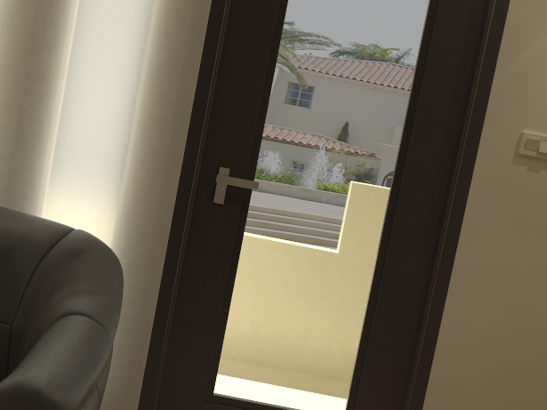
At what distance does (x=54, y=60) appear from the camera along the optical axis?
8.92 feet

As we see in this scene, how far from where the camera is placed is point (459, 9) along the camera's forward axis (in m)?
2.76

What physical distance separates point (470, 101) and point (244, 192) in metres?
0.85

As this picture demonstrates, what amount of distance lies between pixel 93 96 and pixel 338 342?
125 centimetres

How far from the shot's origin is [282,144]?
2835 millimetres

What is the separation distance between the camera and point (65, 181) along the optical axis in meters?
2.76

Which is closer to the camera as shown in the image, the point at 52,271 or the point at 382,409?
the point at 52,271

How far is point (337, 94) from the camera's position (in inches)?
111

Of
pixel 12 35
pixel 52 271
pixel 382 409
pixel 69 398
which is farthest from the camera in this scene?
pixel 382 409

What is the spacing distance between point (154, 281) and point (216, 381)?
1.48ft

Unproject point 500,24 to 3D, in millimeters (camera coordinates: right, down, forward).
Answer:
(781, -623, 2746)

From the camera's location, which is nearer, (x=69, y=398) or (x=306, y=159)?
(x=69, y=398)

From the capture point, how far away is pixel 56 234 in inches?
100.0

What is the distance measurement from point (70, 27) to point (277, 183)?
0.92 meters

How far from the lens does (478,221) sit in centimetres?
282

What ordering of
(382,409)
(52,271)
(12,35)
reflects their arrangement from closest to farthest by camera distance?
(52,271), (12,35), (382,409)

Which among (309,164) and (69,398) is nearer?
(69,398)

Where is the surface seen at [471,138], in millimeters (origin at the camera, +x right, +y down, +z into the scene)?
(691, -234, 2787)

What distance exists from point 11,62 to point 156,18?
0.54m

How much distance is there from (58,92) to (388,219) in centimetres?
125

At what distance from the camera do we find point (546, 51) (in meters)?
2.76

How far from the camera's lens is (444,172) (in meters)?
2.82

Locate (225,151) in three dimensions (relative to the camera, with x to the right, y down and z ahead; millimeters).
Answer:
(-172, -190, 2802)
